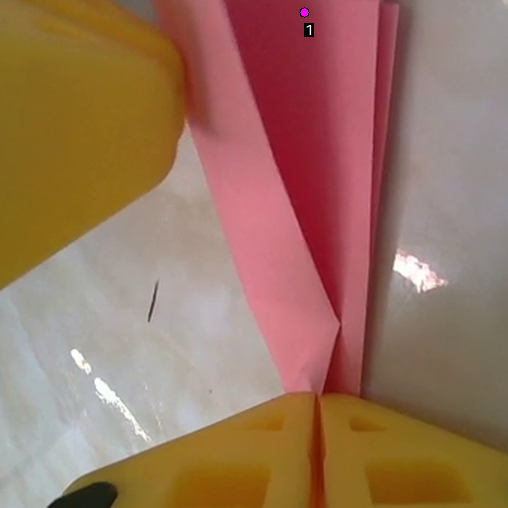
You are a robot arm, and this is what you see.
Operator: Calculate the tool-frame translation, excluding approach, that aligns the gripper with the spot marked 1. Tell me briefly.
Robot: Move 0.002 m left and 0.060 m up.
